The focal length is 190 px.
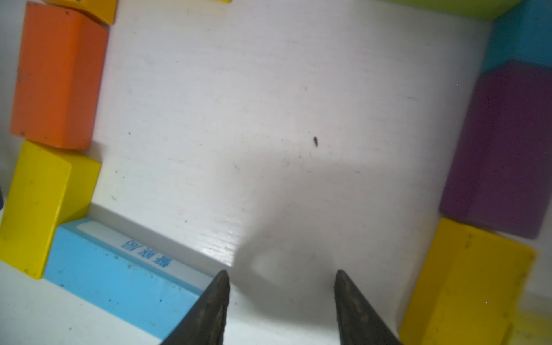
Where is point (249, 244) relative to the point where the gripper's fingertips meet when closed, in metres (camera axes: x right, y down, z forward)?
(-0.015, -0.015, 0.004)

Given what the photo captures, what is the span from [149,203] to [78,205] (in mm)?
37

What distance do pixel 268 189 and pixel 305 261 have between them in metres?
0.039

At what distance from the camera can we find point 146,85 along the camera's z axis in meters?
0.099

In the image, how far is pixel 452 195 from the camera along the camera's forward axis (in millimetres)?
84

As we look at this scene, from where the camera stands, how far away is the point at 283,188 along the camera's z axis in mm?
96

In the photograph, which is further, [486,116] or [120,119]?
[120,119]

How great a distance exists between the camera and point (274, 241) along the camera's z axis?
0.098 metres

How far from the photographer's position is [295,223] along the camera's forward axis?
0.096 meters

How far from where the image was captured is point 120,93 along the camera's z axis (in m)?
0.100

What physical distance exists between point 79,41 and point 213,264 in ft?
0.395

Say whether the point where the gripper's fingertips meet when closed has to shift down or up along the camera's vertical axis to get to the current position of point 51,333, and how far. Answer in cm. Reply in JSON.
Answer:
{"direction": "down", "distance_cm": 3.8}

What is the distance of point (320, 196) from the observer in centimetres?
9.4

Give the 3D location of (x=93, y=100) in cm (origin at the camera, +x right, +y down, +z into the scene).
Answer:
(-9.6, -3.4, 10.1)

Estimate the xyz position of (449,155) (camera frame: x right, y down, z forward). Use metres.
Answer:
(0.079, -0.007, 0.088)

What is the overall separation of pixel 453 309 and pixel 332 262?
5.0 centimetres

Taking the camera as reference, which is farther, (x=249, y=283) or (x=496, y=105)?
(x=249, y=283)

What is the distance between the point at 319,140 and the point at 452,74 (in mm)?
63

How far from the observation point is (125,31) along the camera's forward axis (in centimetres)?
9.9

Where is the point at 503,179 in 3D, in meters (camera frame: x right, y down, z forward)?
(0.089, 0.003, 0.076)

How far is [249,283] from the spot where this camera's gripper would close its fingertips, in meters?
0.017

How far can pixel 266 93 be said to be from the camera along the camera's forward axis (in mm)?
93

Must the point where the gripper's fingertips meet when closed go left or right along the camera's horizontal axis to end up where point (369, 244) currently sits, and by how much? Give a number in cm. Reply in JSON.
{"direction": "right", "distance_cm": 4.4}

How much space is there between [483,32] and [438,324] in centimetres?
11.8
